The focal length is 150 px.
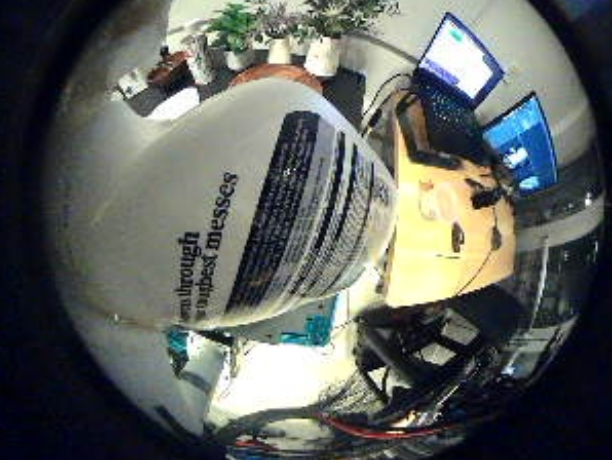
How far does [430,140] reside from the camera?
252mm

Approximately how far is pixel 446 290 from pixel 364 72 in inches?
34.58

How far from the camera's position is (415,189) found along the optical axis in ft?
1.218

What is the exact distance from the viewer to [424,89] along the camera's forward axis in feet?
0.753

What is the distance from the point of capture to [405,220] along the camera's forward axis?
36.3 centimetres

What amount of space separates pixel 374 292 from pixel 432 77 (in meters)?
1.383

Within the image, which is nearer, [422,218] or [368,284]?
[422,218]

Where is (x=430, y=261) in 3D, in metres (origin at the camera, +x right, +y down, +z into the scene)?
(0.351, 0.112, 0.366)

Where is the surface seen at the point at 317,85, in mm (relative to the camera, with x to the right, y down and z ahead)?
(21, -393, 304)

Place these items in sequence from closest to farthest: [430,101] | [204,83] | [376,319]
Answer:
[430,101], [204,83], [376,319]

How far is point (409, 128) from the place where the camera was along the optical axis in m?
0.374

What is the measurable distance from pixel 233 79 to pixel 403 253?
0.738 metres

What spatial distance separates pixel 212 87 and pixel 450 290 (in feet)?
3.381

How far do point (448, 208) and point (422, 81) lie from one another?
387mm

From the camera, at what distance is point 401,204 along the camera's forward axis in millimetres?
363

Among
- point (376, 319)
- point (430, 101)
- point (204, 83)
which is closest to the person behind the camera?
point (430, 101)

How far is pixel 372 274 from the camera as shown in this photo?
1.188 metres

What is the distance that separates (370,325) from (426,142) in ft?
3.694

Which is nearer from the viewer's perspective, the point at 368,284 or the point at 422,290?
the point at 422,290

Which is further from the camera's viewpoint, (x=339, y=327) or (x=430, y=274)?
(x=339, y=327)

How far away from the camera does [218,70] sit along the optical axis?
0.315 meters

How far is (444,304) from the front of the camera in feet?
3.172

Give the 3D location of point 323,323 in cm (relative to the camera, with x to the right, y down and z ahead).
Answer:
(3.4, 21.3, 32.9)
